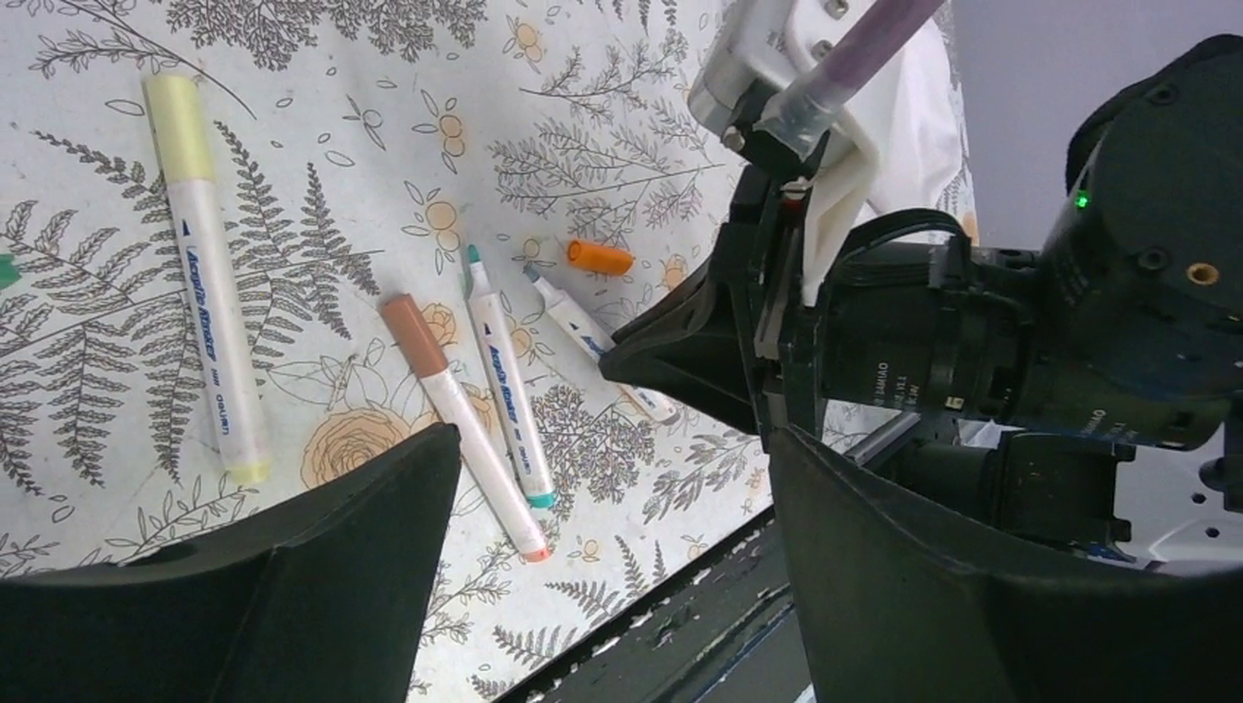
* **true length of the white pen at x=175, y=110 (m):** 0.124
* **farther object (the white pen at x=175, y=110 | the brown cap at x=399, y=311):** brown cap
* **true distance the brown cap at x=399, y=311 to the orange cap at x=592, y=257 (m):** 0.094
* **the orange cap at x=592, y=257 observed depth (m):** 0.288
